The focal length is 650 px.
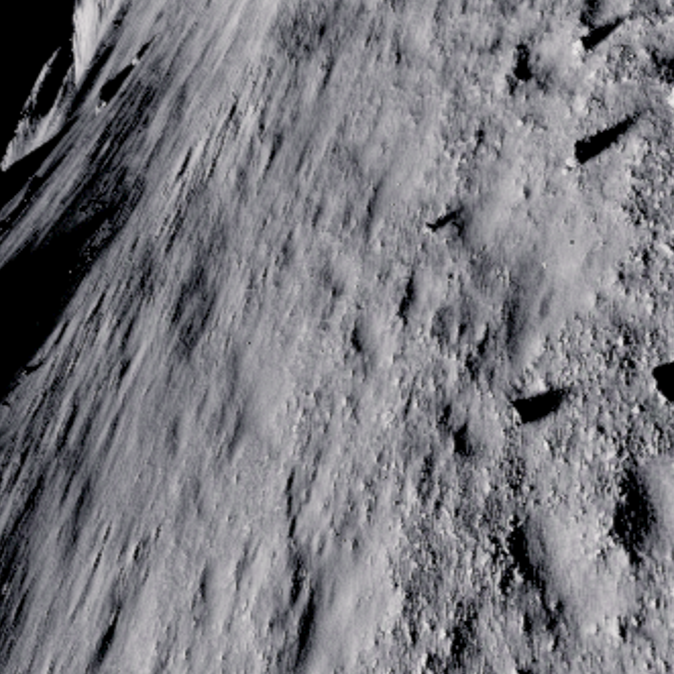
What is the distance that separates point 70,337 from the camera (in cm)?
2408

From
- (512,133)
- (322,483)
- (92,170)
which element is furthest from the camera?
(92,170)

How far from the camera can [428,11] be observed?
1100 cm

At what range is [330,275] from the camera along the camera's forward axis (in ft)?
33.6

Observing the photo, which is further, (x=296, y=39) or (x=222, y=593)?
(x=296, y=39)

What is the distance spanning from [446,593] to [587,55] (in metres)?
5.86

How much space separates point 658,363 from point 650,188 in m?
1.72

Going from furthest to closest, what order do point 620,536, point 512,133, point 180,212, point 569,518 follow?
1. point 180,212
2. point 512,133
3. point 569,518
4. point 620,536

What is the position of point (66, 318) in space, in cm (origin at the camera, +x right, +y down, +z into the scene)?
(-979, -82, 2572)

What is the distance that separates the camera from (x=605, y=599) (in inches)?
180

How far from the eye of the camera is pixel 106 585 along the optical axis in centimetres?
1280

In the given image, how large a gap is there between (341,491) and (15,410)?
67.4ft

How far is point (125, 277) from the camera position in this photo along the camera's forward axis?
22.0 meters

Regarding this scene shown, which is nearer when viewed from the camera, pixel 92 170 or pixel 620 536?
pixel 620 536

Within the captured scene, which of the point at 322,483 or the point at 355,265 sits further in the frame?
the point at 355,265

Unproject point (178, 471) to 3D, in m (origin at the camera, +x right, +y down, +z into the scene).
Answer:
(-2.71, 2.32, 12.26)

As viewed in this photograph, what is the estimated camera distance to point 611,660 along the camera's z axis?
14.4ft

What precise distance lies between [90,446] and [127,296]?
537 cm

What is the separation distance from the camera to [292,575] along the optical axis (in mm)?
8032

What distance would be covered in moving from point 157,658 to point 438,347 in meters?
6.37

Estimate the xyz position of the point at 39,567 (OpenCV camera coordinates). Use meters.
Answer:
(-6.60, 5.14, 16.34)

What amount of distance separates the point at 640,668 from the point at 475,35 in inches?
330

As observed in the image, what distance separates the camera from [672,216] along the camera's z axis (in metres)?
5.18
